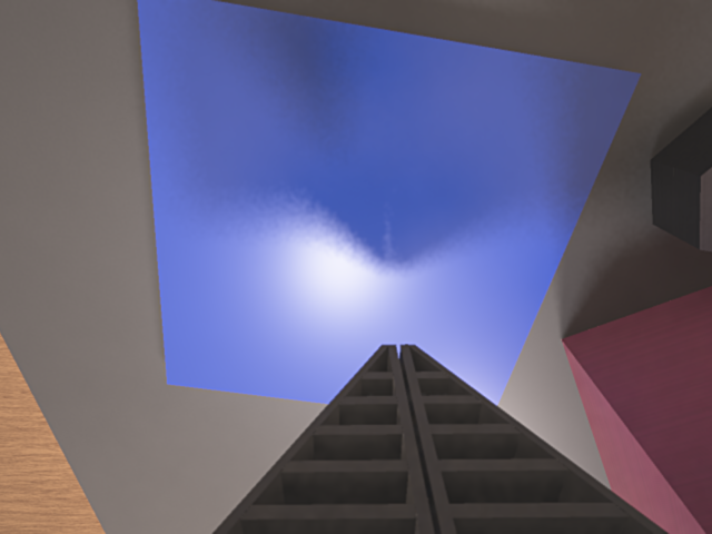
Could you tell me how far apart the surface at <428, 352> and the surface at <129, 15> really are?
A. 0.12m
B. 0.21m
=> A.
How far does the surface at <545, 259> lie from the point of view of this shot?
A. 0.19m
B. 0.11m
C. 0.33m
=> B.
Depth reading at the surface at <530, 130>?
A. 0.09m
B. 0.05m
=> A.
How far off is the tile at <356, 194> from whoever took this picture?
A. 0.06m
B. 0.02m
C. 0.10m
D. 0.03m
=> C.
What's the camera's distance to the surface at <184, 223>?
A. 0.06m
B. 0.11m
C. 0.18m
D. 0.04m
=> B.
